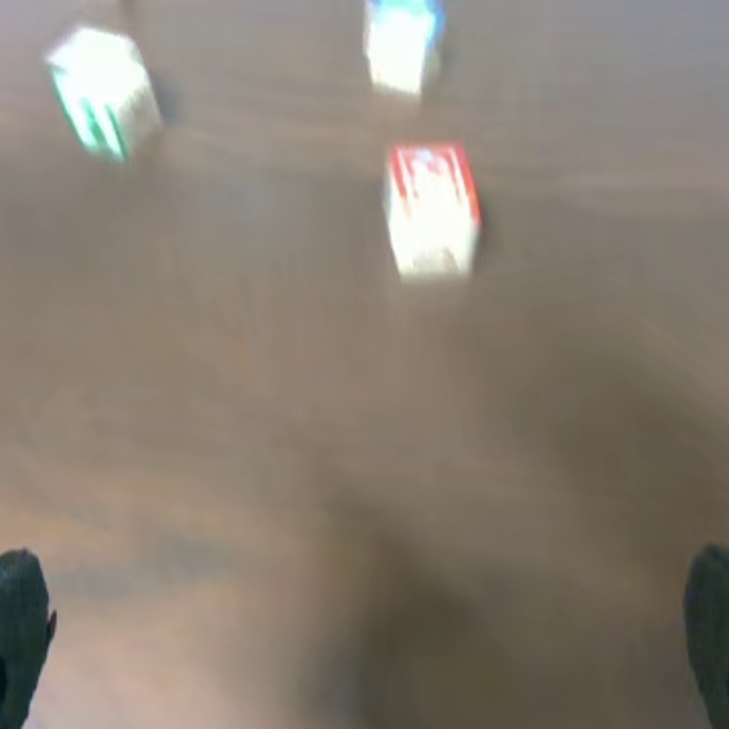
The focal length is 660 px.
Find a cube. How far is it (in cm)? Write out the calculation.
Pixel: (94, 61)
Opposite edges: (65, 111), (145, 71)
Apparent size = sqrt((145 - 65)^2 + (111 - 71)^2) = 89 px
Physical size: about 4.0 cm
Depth = focal length * physical size / apparent size = 660 * 4.0 / 89 = 29.7 cm
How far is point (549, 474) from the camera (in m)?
0.223
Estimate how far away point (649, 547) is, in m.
0.209
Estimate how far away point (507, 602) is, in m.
0.199
